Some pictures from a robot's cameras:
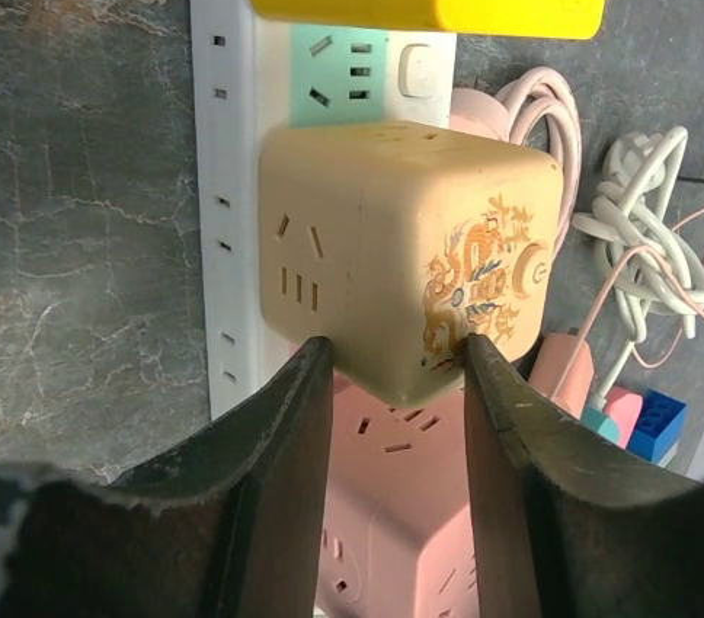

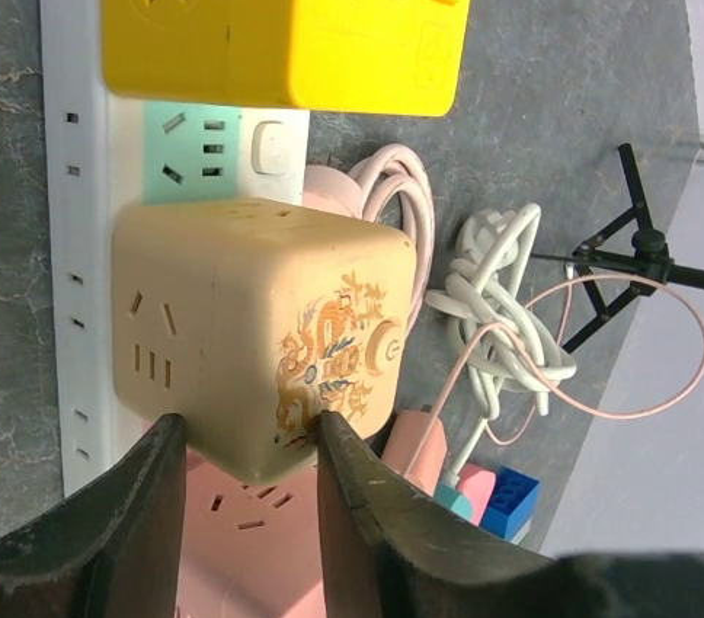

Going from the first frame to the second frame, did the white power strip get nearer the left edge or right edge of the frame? Left edge.
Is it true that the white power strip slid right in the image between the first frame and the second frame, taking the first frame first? No.
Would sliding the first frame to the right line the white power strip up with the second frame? No.
